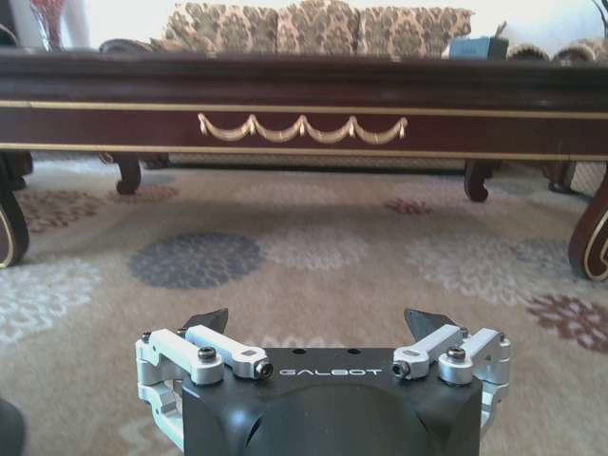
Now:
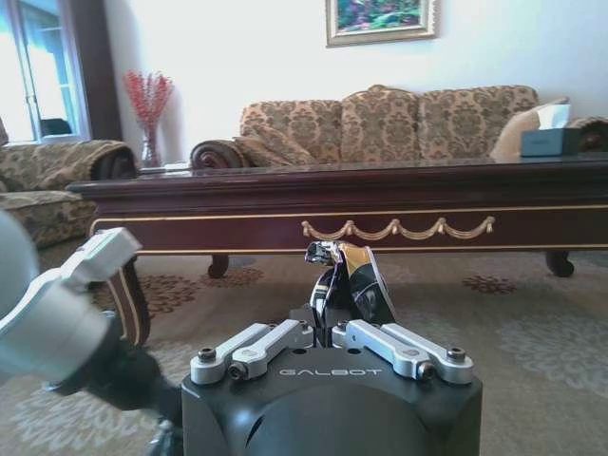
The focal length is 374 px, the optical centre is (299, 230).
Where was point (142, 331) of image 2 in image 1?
[17, 243]
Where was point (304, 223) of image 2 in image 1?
[200, 117]
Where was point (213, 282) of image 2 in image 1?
[121, 198]
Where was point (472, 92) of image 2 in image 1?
[415, 11]
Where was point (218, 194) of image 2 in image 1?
[94, 75]
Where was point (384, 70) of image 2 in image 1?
out of view
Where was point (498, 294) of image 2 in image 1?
[414, 215]
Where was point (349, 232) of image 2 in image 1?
[252, 131]
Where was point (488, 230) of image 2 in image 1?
[401, 134]
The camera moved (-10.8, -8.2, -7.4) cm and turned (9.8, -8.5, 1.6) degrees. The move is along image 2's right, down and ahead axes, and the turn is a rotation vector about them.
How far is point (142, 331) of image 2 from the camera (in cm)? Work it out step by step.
Same point in image 1: (17, 243)
Lens distortion: small
Corrected for the turn = (17, 243) rotated by (-9.8, 8.5, -1.6) degrees = (92, 311)
Shift in x = 92 - 142 = -50 px
Pixels from centre = 92 - 299 = -207 px
Depth = (focal length × move right - pixels from centre × move ahead) / shift = (374 × (-10.8) - (-207) × (-7.4)) / (-50) = (-4039.2 - 1531.8) / (-50) = -5571 / (-50) = 111.4 cm
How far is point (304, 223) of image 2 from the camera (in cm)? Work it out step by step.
Same point in image 1: (200, 117)
Lens distortion: small
Corrected for the turn = (200, 117) rotated by (-9.8, 8.5, -1.6) degrees = (258, 188)
Shift in x = 258 - 304 = -46 px
Pixels from centre = 258 - 299 = -41 px
Depth = (focal length × move right - pixels from centre × move ahead) / shift = (374 × (-10.8) - (-41) × (-7.4)) / (-46) = (-4039.2 - 303.4) / (-46) = -4342.6 / (-46) = 94.4 cm
